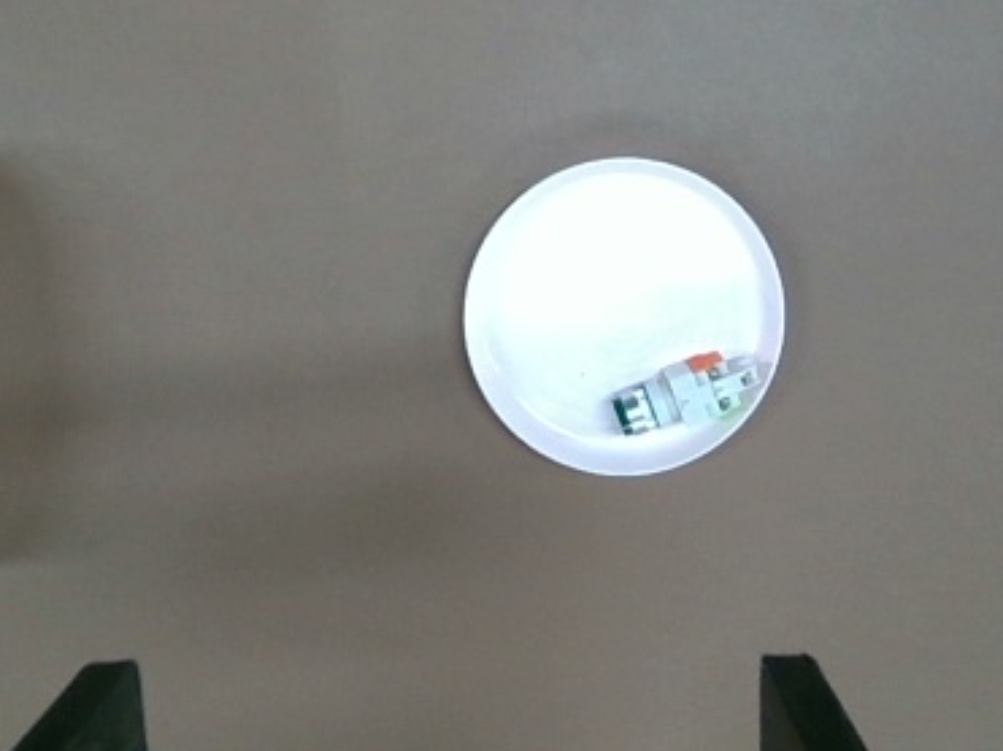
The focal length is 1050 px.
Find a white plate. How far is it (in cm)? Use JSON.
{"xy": [588, 276], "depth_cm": 61.6}
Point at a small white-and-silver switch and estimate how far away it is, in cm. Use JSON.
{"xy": [685, 398], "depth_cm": 59.2}
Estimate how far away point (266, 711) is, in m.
0.652
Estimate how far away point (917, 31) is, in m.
0.601
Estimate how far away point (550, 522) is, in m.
0.635
